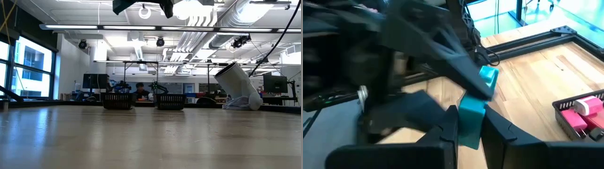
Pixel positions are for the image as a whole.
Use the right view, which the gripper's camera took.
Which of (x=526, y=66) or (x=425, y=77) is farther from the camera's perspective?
(x=425, y=77)

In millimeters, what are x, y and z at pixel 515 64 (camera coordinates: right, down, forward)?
(197, -71, 513)

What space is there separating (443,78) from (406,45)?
45.0cm

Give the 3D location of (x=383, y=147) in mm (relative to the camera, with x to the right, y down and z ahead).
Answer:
(-17, 14, 35)

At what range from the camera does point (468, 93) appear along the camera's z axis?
0.097 m

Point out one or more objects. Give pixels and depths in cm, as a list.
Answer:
- teal block [471,118]: 8.8 cm

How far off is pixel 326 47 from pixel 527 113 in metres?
0.398

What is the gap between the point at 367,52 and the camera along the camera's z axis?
10.9cm

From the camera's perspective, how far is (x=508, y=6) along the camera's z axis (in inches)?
108.79

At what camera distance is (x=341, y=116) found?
5.986ft

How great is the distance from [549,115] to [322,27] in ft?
1.385

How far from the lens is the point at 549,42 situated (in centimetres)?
53.3

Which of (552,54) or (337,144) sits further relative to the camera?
(337,144)

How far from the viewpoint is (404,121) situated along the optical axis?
0.399 feet

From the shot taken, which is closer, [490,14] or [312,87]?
[312,87]

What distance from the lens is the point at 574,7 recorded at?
2.369 m

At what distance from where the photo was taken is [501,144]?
0.204 ft

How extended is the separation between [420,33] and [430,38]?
2.2 centimetres
